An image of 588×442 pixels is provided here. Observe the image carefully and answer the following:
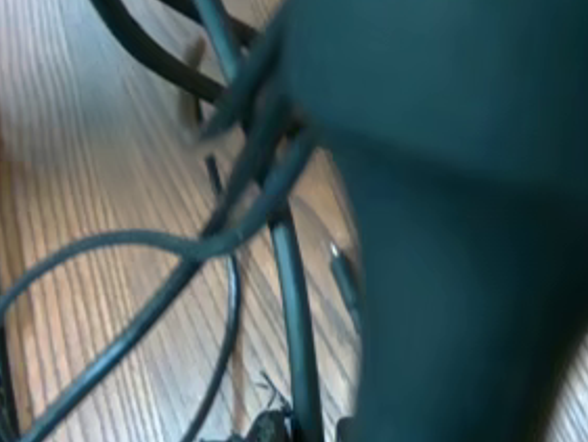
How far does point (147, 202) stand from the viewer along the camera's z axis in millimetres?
370

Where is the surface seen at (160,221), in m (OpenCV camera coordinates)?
(-0.070, 0.000, 0.362)

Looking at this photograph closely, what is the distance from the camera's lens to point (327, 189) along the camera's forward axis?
322 millimetres

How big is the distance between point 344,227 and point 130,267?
0.398 feet

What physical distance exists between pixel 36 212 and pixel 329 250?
0.193 metres

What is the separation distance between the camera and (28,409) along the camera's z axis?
1.197ft

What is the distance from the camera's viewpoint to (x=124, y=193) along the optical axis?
0.380 m

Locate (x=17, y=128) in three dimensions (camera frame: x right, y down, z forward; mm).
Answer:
(-175, -59, 438)

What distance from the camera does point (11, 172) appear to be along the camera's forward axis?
1.407 feet

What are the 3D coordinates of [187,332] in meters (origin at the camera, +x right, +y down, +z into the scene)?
(-0.051, 0.053, 0.333)

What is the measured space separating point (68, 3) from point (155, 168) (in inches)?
6.33

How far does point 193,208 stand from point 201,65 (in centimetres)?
8.6

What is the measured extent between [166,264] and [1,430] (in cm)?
11.8

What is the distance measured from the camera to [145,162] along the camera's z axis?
0.380 metres

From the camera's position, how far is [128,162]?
385mm

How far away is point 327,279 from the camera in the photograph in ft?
1.008

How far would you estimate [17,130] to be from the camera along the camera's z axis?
0.438 metres
